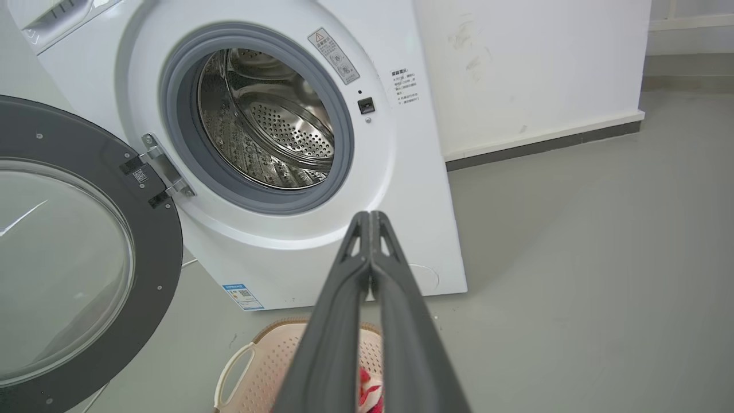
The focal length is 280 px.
Tell me how far into the scene pixel (663, 253) sits, measured from the camera.
A) 1.500 metres
B) 0.948 metres
C) 0.599 metres
-> C
Relative to the camera, is pixel (405, 215) farther off than pixel (371, 74)?
A) Yes
B) No
-> A
Give the depth of pixel (141, 312) relative to the camera.
A) 0.706 metres
B) 0.348 metres
C) 1.007 metres
D) 0.496 metres
-> D
I want to know how far pixel (404, 154) is from the camera.
A) 0.986 metres
B) 0.460 metres
-> B
Can you tell if pixel (662, 306) is more than 1.2 metres away from the camera?
A) No
B) Yes
-> A
